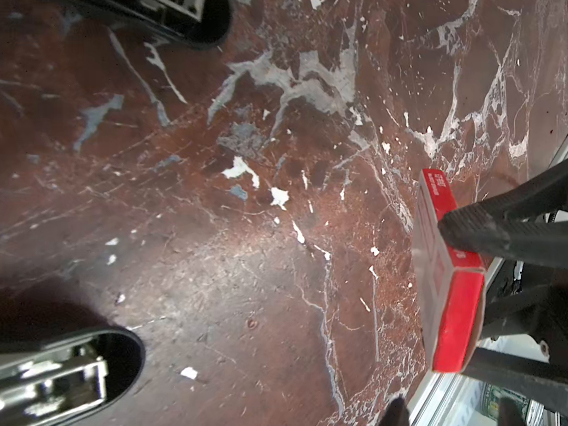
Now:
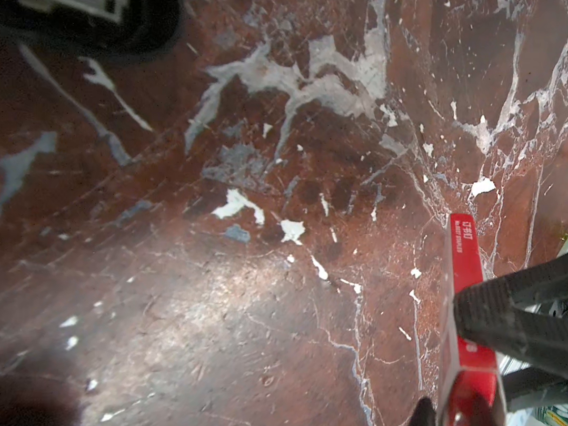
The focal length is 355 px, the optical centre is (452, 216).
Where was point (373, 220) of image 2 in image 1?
[341, 199]
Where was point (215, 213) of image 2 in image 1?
[224, 173]
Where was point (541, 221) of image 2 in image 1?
hidden
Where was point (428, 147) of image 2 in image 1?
[386, 145]
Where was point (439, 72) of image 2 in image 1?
[395, 88]
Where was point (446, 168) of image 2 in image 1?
[400, 165]
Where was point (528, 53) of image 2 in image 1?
[464, 82]
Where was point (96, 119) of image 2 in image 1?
[150, 90]
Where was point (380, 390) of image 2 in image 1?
[343, 354]
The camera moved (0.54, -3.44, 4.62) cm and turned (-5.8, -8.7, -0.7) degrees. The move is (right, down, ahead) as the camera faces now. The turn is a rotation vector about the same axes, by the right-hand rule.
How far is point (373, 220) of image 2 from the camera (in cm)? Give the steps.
Match in image 1: (341, 199)
Lens distortion: small
With the camera's turn undone = (341, 199) rotated by (5.8, 8.7, 0.7) degrees = (398, 163)
Disparity in y = 163 - 220 = -57 px
Pixels from centre = 163 - 216 = -53 px
Depth = (focal length × move down - pixels from centre × move ahead) / disparity = (355 × (-3.44) - (-53) × 4.62) / (-57) = (-1221.2 - (-244.86)) / (-57) = -976.34 / (-57) = 17.1 cm
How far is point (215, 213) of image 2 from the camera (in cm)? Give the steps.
Match in image 1: (224, 173)
Lens distortion: small
With the camera's turn undone = (224, 173) rotated by (5.8, 8.7, 0.7) degrees = (292, 139)
Disparity in x = 292 - 215 = 77 px
Pixels from centre = 292 - 452 = -160 px
Depth = (focal length × move right - pixels from centre × move ahead) / disparity = (355 × 0.54 - (-160) × 4.62) / 77 = (191.7 - (-739.2)) / 77 = 930.9 / 77 = 12.1 cm
